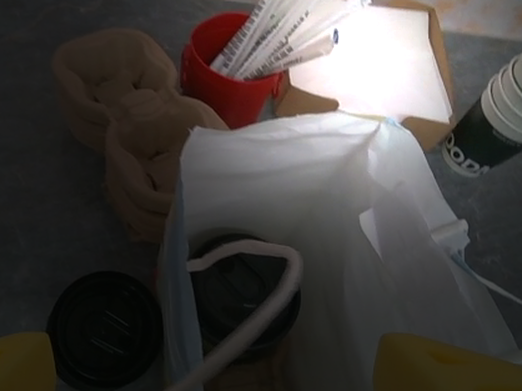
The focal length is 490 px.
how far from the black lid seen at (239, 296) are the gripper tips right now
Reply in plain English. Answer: Right now, the black lid seen at (239, 296) is 25.5 centimetres from the gripper tips.
